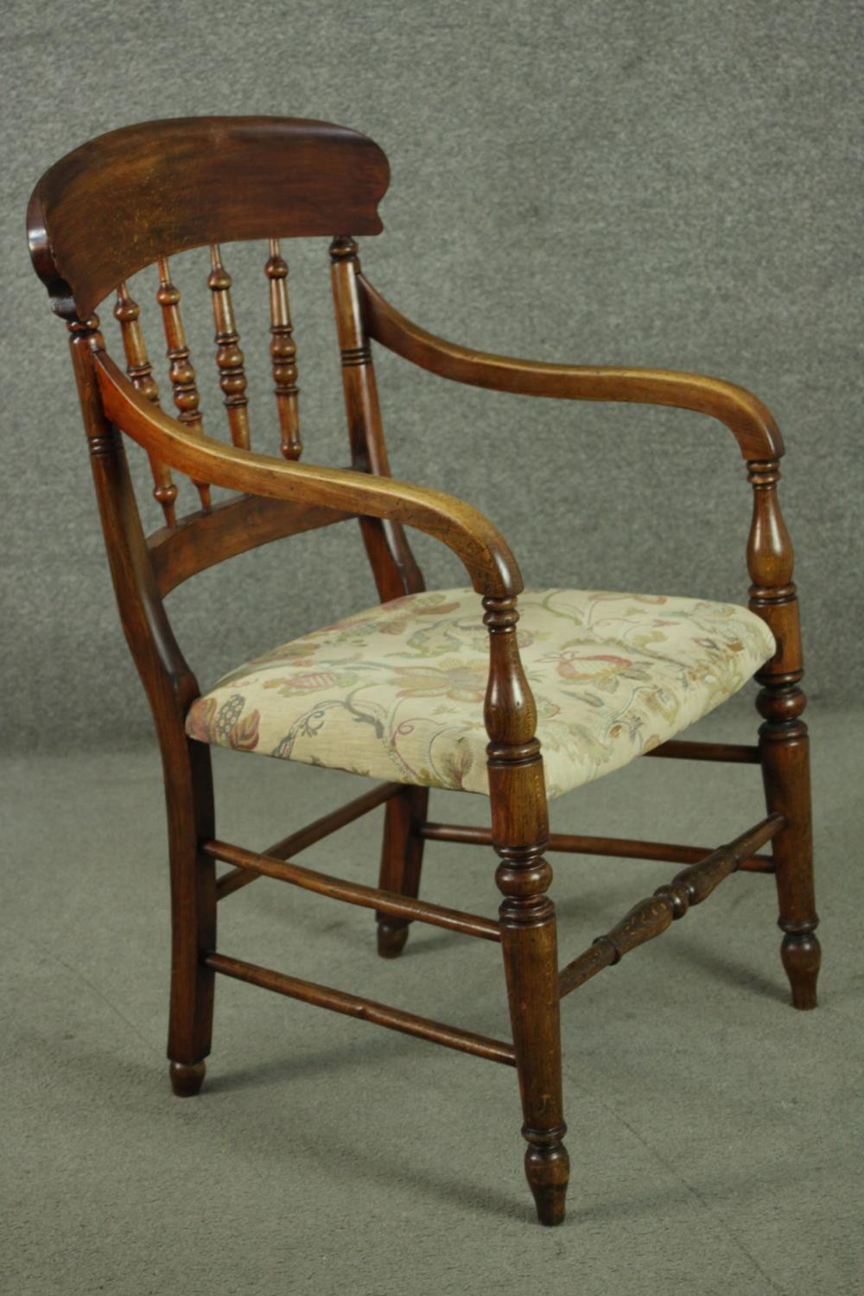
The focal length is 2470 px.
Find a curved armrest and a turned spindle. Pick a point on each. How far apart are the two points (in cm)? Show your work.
Curved armrest: pixel (575, 380), depth: about 273.0 cm
Turned spindle: pixel (524, 909), depth: about 234.8 cm
Gap across the image: about 54.8 cm
Depth gap = 273.0 - 234.8 = 38.2 cm
Straight-line distance = sqrt(gap across the image^2 + depth gap^2) = sqrt(54.8^2 + 38.2^2) = 66.8 cm
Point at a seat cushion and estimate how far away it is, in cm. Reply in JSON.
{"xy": [441, 683], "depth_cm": 246.4}
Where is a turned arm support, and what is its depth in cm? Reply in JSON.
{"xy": [315, 482], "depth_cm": 234.1}
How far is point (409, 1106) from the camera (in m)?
2.67
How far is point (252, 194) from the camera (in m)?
2.70
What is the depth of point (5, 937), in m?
3.15
